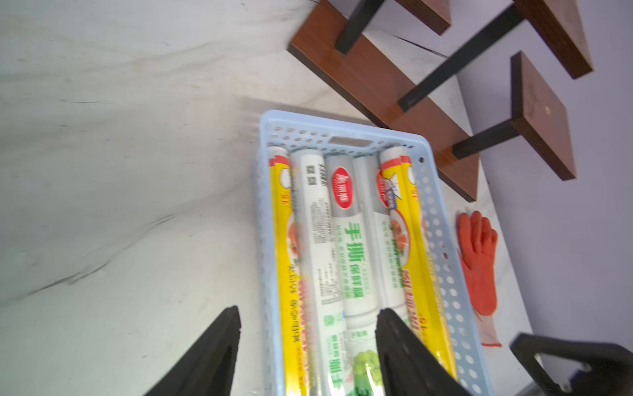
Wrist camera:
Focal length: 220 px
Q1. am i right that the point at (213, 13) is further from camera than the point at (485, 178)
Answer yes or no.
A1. No

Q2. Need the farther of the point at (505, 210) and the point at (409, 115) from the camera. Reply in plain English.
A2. The point at (505, 210).

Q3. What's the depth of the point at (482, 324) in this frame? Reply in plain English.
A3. Maybe 39.9 centimeters.

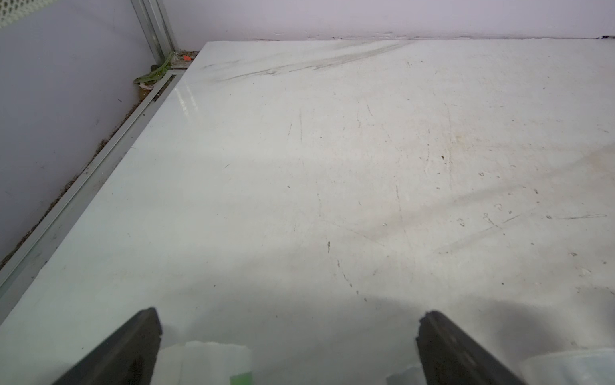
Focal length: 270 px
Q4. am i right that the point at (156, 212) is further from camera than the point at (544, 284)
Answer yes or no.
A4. Yes

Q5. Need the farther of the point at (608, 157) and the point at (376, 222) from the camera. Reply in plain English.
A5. The point at (608, 157).

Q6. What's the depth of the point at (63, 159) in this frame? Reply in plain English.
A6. Maybe 27.6 centimeters.

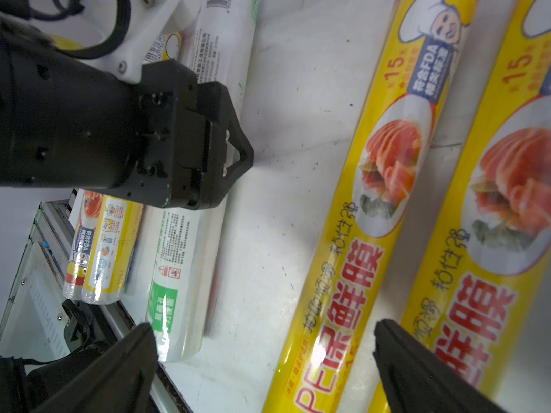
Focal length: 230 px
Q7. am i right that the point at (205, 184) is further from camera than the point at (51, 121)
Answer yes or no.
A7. Yes

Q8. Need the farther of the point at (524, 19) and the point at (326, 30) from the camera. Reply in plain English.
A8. The point at (326, 30).

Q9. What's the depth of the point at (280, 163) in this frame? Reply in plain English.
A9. Maybe 19.0 centimeters.

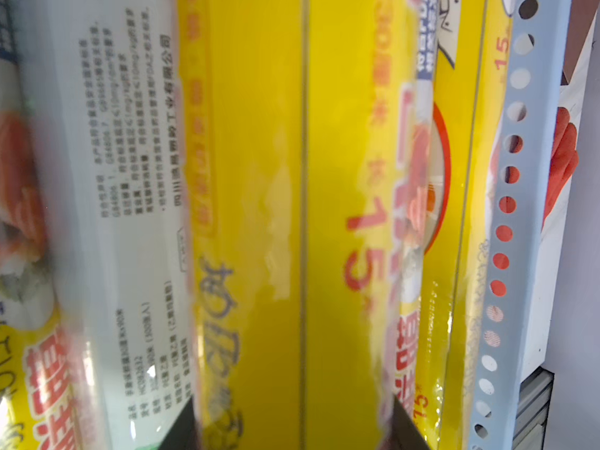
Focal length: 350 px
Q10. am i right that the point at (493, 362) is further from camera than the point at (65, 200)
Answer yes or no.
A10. Yes

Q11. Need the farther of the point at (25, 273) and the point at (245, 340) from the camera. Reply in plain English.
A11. The point at (25, 273).

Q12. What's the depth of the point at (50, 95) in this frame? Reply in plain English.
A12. Maybe 8.9 centimeters.

